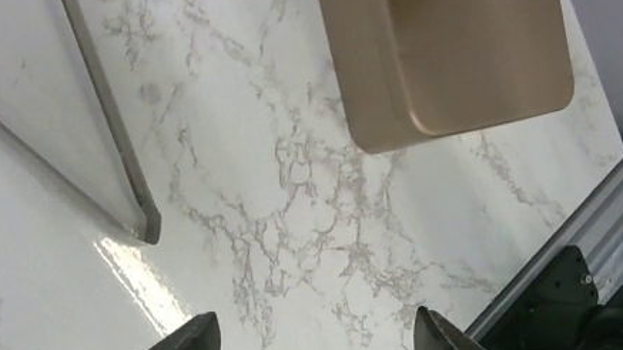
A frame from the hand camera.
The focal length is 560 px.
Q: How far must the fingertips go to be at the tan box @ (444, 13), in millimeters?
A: 291 millimeters
